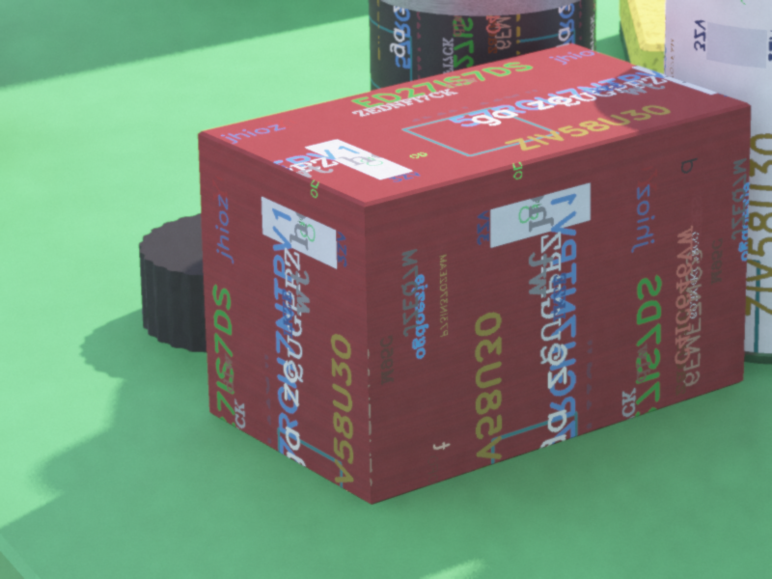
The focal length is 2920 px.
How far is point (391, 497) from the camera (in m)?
0.725
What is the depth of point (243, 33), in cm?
111.8
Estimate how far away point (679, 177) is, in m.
0.754
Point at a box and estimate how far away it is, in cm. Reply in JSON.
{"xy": [473, 264], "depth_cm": 71.9}
